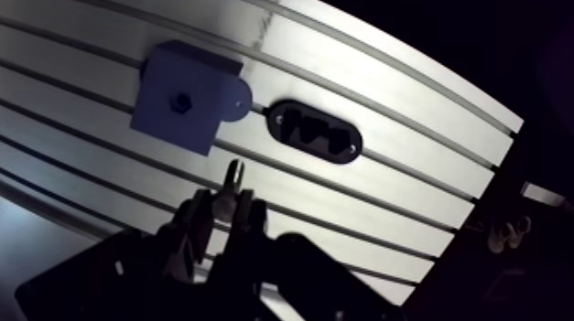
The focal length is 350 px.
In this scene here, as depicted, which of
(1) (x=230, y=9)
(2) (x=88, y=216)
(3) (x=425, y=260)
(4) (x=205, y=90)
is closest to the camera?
(4) (x=205, y=90)

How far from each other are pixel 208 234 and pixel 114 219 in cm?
31.0

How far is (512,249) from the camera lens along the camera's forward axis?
5.588 feet

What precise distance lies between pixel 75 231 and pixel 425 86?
0.456 m

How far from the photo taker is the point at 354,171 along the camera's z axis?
38.4 centimetres

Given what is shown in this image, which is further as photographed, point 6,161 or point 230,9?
point 6,161

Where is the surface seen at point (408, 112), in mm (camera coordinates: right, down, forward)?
(130, -52, 359)

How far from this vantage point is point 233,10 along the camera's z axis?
31.0cm

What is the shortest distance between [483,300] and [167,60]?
2.287 meters

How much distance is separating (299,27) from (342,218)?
22.1 centimetres

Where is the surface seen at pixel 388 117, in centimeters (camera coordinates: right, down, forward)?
(10.9, -4.6, 36.4)

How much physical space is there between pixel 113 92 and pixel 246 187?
0.181m

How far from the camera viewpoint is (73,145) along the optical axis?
35.6 cm

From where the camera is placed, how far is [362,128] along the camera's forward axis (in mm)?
365

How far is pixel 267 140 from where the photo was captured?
1.199 feet

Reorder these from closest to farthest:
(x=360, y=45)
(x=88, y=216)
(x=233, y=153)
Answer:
(x=360, y=45)
(x=233, y=153)
(x=88, y=216)

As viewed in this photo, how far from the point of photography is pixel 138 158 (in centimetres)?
37.2

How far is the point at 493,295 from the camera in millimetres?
1828

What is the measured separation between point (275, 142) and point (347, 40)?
0.129m

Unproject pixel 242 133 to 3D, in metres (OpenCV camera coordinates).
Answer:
(-0.046, -0.028, 0.361)

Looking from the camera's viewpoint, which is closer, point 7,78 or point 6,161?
point 7,78

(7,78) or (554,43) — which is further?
(554,43)

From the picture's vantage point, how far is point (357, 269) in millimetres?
451
